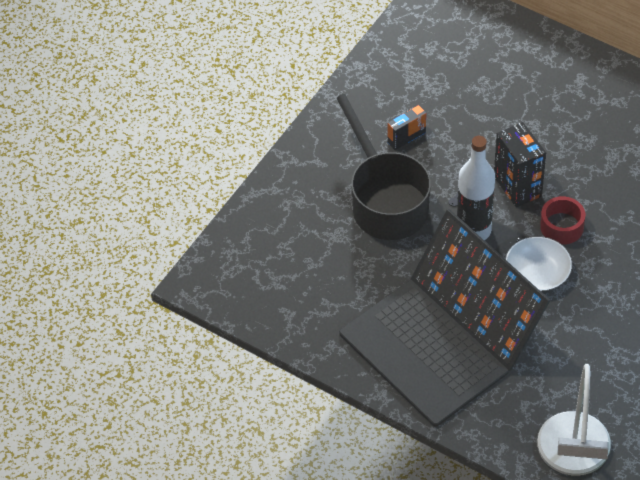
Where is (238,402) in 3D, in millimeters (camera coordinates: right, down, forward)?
(-205, 409, 5843)

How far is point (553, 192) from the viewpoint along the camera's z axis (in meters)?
5.082

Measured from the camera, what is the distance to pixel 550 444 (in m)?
4.679

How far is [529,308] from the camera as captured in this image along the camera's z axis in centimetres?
473.5

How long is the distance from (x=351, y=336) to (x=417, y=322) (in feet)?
0.468

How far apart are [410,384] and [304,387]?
1.116 m

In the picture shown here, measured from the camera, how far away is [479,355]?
4815 mm

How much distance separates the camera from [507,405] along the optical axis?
15.606 feet

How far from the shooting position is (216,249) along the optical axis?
5005 mm

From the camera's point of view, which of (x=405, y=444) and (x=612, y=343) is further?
(x=405, y=444)

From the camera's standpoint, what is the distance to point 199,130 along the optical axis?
6.372 metres

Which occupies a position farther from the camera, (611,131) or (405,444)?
(405,444)

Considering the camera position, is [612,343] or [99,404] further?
[99,404]

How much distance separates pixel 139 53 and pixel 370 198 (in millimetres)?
1650

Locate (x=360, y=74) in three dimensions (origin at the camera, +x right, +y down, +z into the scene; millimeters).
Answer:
(92, -377, 5294)

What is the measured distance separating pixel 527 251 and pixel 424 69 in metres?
0.564

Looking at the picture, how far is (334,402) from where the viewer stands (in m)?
5.839
